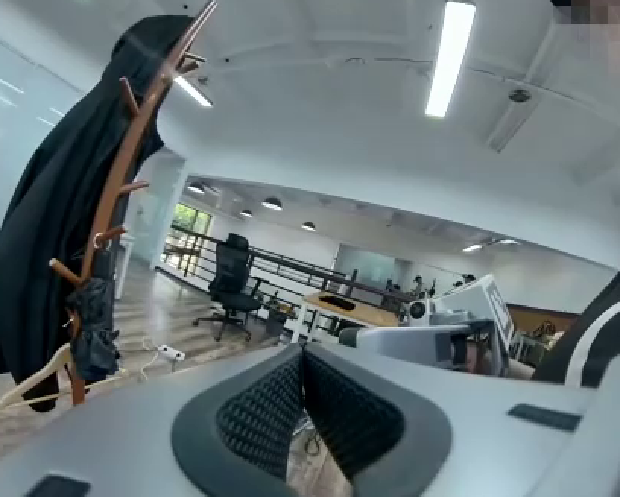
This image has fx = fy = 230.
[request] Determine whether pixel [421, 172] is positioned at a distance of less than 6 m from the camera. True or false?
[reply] true
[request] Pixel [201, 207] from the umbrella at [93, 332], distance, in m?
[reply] 5.08 m
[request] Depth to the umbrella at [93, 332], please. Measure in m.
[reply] 0.34 m
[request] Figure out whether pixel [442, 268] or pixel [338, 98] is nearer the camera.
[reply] pixel [338, 98]
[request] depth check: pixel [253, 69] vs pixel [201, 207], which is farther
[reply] pixel [201, 207]
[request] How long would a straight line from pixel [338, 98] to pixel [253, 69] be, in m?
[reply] 1.41 m
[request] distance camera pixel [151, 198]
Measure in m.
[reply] 4.18 m
